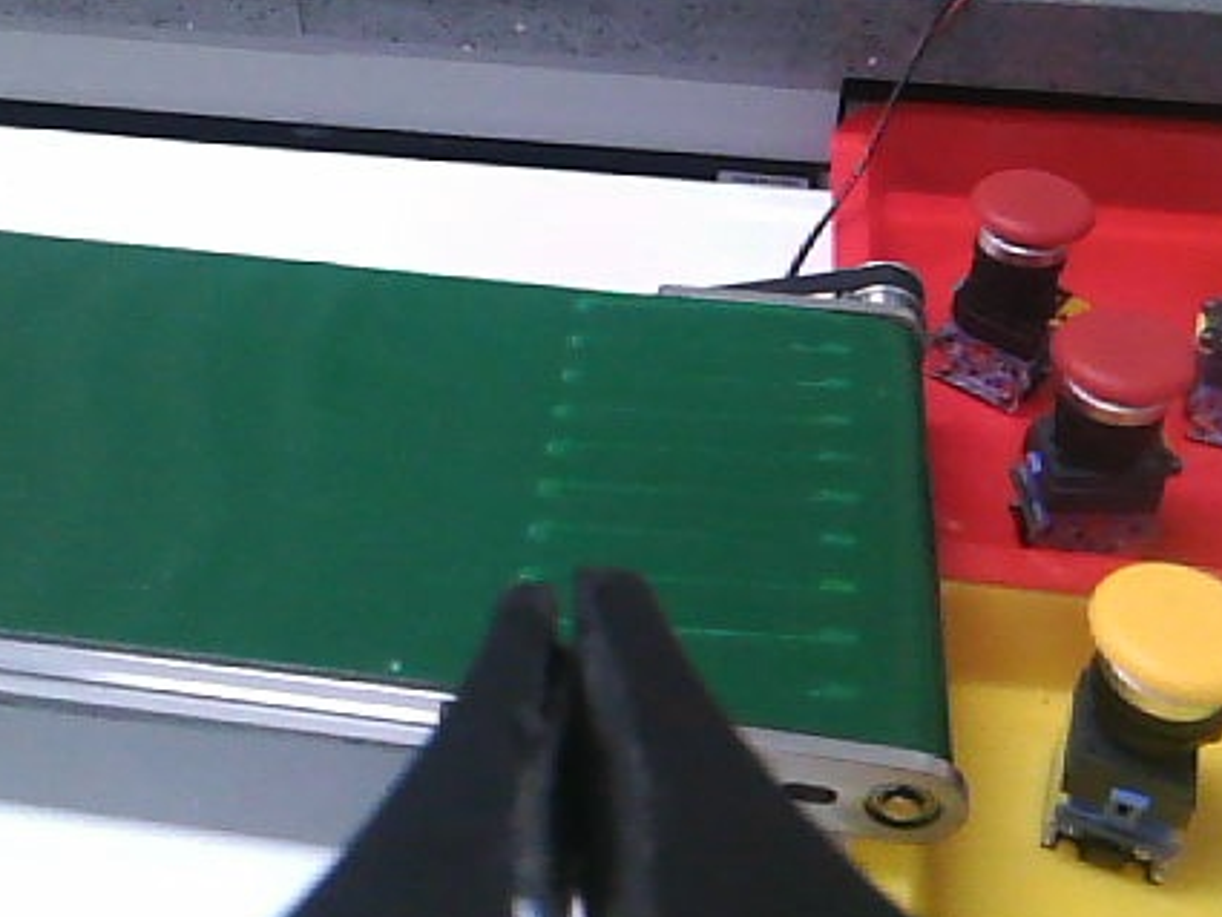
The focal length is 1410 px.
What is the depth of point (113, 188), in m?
0.592
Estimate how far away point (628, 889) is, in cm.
7.3
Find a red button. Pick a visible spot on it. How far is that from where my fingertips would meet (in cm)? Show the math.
Where the fingertips would meet: pixel (593, 691), depth ≈ 11.7 cm
Red button: pixel (1036, 208), depth ≈ 44.3 cm
Forward = object depth - fingertip depth = 44.3 - 11.7 = 32.6 cm
Right of the fingertips ≈ 14.6 cm
Down from the fingertips ≈ -6.2 cm
Distance = √(forward² + right² + down²) = √(32.6² + 14.6² + (-6.2)²) = 36.3 cm
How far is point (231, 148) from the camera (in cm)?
61.7
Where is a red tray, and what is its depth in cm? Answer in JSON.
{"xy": [1177, 185], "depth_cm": 56.6}
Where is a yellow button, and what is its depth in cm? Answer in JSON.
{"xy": [1171, 625], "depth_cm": 31.5}
